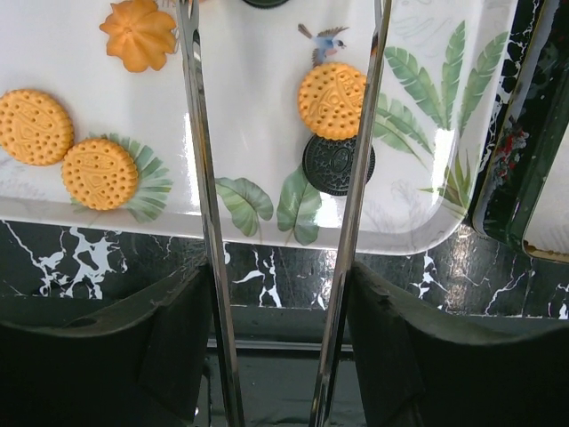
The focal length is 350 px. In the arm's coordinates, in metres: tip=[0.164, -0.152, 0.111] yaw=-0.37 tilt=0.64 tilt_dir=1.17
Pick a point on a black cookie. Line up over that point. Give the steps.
Black cookie: pixel (326, 159)
Going straight down, the gripper lands at: (280, 213)
Gap right in the image ~ 0.029 m
Gap up in the image ~ 0.039 m
Image right, in the arm's axes = (cos(yaw), sin(yaw)) = (cos(-0.37), sin(-0.37)) = (0.932, -0.362)
Image up, in the arm's axes = (-sin(yaw), cos(yaw)) = (0.362, 0.932)
Move = gap right * image right + gap up * image up = 0.029 * (0.932, -0.362) + 0.039 * (0.362, 0.932) = (0.041, 0.026) m
Target = tip + move = (0.164, -0.152) + (0.041, 0.026) = (0.205, -0.126) m
Length of the move = sqrt(0.041**2 + 0.026**2) = 0.049 m
Already lined up (within 0.02 m)? 0.049 >= 0.02, so no
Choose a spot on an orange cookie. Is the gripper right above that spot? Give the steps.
Orange cookie: pixel (331, 92)
Going straight down, the gripper lands at: (280, 213)
Gap right in the image ~ 0.029 m
Gap up in the image ~ 0.079 m
Image right, in the arm's axes = (cos(yaw), sin(yaw)) = (cos(-0.37), sin(-0.37)) = (0.932, -0.362)
Image up, in the arm's axes = (-sin(yaw), cos(yaw)) = (0.362, 0.932)
Move = gap right * image right + gap up * image up = 0.029 * (0.932, -0.362) + 0.079 * (0.362, 0.932) = (0.056, 0.063) m
Target = tip + move = (0.164, -0.152) + (0.056, 0.063) = (0.220, -0.089) m
Length of the move = sqrt(0.056**2 + 0.063**2) = 0.084 m
Lined up (within 0.02 m)? 0.084 >= 0.02, so no
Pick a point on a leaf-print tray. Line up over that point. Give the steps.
Leaf-print tray: pixel (445, 51)
Going straight down, the gripper lands at: (280, 213)
Gap right in the image ~ 0.105 m
Gap up in the image ~ 0.108 m
Image right, in the arm's axes = (cos(yaw), sin(yaw)) = (cos(-0.37), sin(-0.37)) = (0.932, -0.362)
Image up, in the arm's axes = (-sin(yaw), cos(yaw)) = (0.362, 0.932)
Move = gap right * image right + gap up * image up = 0.105 * (0.932, -0.362) + 0.108 * (0.362, 0.932) = (0.137, 0.063) m
Target = tip + move = (0.164, -0.152) + (0.137, 0.063) = (0.301, -0.089) m
Length of the move = sqrt(0.137**2 + 0.063**2) = 0.151 m
Already lined up (within 0.02 m)? 0.151 >= 0.02, so no
